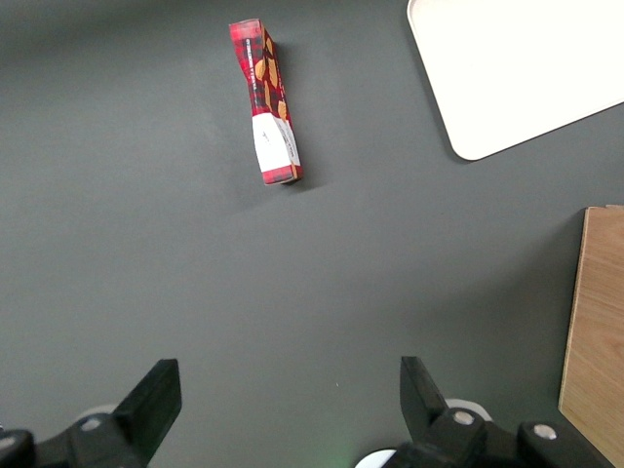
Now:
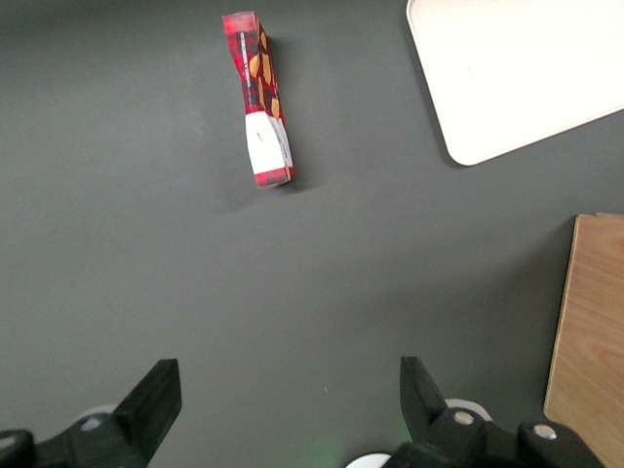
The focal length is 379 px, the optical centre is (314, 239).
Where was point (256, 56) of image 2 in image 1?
[262, 60]
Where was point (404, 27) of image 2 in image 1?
[405, 29]
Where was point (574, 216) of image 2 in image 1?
[584, 209]
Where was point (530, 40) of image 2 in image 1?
[532, 35]
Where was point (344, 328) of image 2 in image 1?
[354, 323]
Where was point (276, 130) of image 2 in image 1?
[282, 130]
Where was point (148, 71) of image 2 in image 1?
[163, 79]
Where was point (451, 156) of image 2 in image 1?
[456, 151]
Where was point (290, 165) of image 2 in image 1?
[296, 163]
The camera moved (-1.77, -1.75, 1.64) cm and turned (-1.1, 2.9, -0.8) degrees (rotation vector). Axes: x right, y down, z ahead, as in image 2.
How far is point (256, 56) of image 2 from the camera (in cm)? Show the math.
Match in image 1: (262, 60)
Lens distortion: small
With the camera's turn undone = (262, 60) rotated by (1.1, -2.9, 0.8) degrees = (244, 49)
Disparity in x = 244 - 256 = -12 px
Pixels from centre = 244 - 314 = -70 px
Depth = (focal length * move right - pixels from centre * move ahead) / disparity = (379 * (-1.77) - (-70) * 1.64) / (-12) = (-670.83 - (-114.8)) / (-12) = -556.03 / (-12) = 46.3 cm
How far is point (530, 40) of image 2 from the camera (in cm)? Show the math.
Match in image 1: (532, 35)
Lens distortion: small
With the camera's turn undone = (532, 35) rotated by (1.1, -2.9, 0.8) degrees = (512, 34)
Disparity in x = 512 - 530 = -18 px
Pixels from centre = 512 - 314 = 198 px
Depth = (focal length * move right - pixels from centre * move ahead) / disparity = (379 * (-1.77) - 198 * 1.64) / (-18) = (-670.83 - 324.72) / (-18) = -995.55 / (-18) = 55.3 cm
